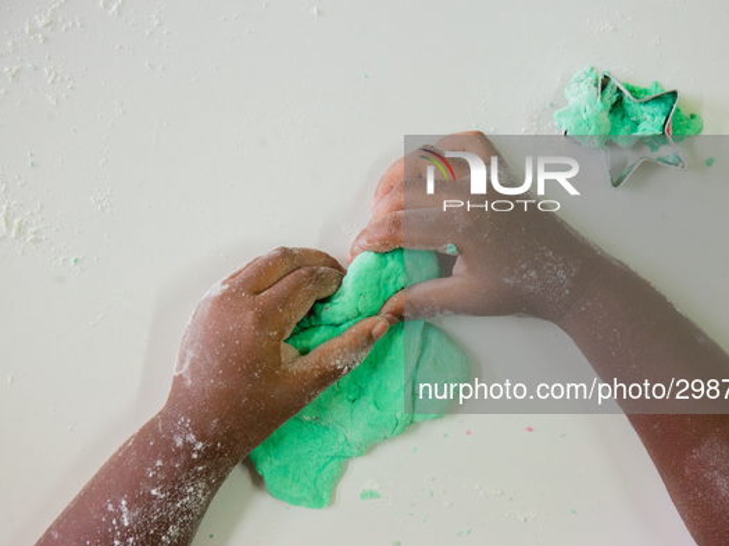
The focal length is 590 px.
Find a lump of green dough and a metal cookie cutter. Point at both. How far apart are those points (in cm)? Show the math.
Lump of green dough: at (365, 385), depth ≈ 28.0 cm
Metal cookie cutter: at (650, 141), depth ≈ 29.7 cm
Gap in the image plane ≈ 18.5 cm
Depth gap = 29.7 - 28.0 = 1.7 cm
Straight-line distance = √(gap in the image plane² + depth gap²) = √(18.5² + 1.7²) = 18.6 cm
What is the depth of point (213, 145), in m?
0.301
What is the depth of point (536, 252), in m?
0.265
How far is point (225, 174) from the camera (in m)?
0.300
